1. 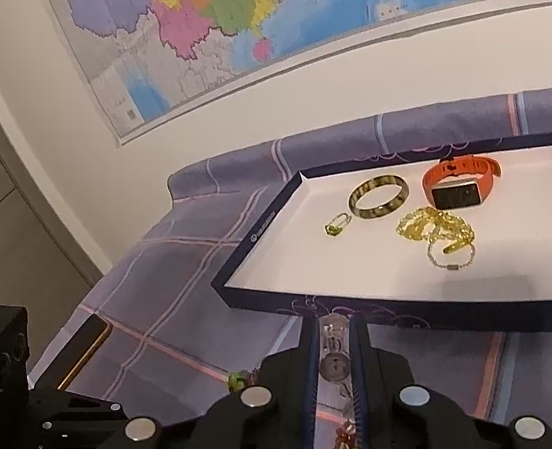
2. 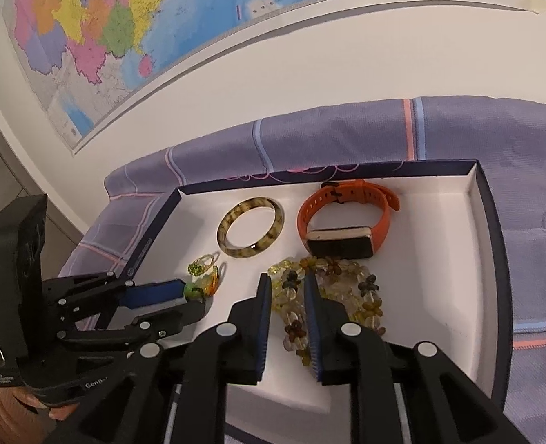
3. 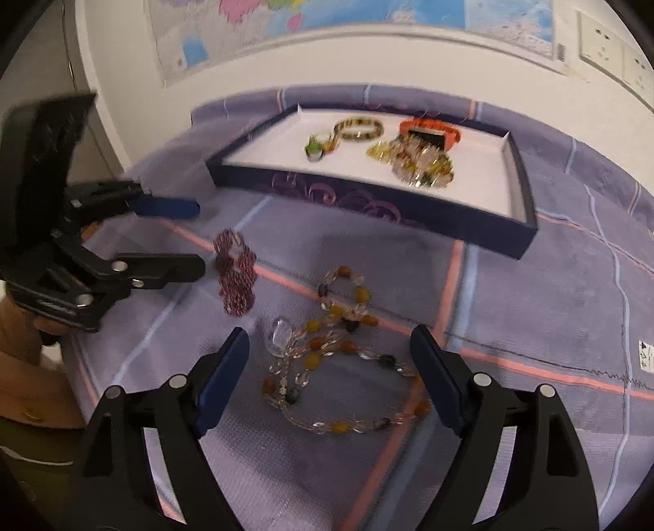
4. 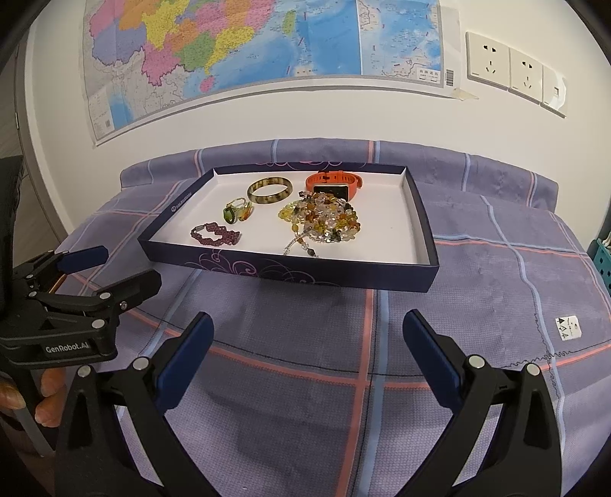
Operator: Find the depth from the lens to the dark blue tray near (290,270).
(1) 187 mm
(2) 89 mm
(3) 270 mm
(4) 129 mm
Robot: 1
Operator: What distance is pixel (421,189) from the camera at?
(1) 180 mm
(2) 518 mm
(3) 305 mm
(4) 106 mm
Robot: 3
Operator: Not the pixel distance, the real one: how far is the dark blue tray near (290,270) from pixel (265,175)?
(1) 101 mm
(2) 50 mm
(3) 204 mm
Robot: 3
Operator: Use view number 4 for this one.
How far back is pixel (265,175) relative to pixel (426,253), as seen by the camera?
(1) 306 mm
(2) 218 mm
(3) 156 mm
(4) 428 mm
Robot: 3
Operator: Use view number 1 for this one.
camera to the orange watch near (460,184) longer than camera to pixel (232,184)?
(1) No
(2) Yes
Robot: 1
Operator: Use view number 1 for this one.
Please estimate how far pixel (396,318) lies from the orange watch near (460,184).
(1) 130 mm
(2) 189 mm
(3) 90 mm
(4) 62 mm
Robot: 1
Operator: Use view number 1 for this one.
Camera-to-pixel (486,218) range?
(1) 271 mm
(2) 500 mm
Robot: 1
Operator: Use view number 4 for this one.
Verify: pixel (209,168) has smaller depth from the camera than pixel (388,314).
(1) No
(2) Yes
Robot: 1
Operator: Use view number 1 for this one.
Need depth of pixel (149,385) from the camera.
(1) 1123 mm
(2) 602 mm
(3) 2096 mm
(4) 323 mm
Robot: 4
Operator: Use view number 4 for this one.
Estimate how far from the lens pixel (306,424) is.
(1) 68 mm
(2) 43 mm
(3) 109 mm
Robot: 3
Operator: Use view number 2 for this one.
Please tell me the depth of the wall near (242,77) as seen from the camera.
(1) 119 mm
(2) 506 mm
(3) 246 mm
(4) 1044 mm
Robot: 3
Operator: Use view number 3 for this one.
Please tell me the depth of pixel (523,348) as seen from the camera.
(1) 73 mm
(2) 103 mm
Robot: 2
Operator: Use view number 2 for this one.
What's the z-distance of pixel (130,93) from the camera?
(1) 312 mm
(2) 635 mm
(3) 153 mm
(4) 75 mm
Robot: 1
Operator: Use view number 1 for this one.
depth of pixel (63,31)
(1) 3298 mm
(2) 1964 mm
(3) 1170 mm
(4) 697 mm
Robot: 4
